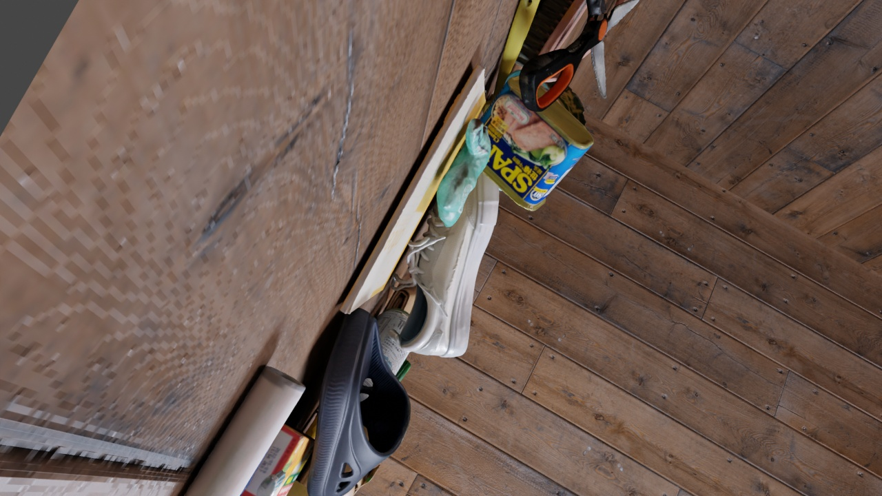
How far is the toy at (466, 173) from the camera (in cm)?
55.2
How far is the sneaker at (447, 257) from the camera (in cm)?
69.3
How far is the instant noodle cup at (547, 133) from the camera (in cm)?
74.3
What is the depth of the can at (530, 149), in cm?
60.4
